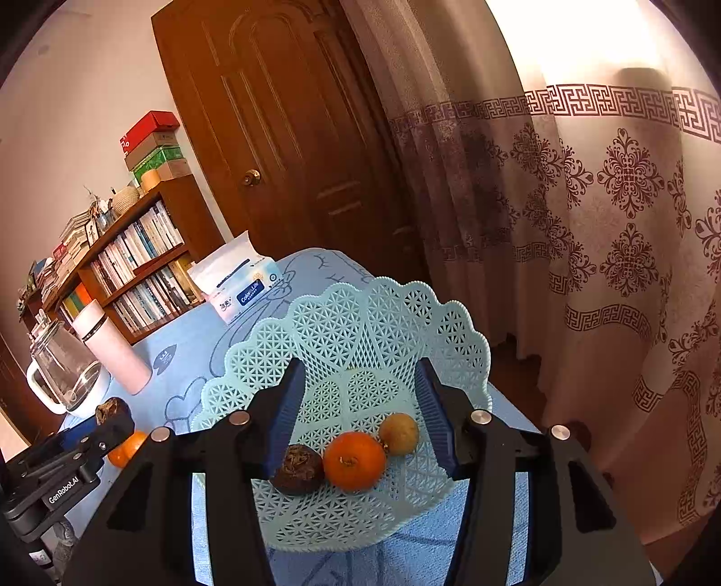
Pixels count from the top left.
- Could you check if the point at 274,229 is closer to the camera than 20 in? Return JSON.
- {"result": false}
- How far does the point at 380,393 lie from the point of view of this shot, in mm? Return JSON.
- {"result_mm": 207}
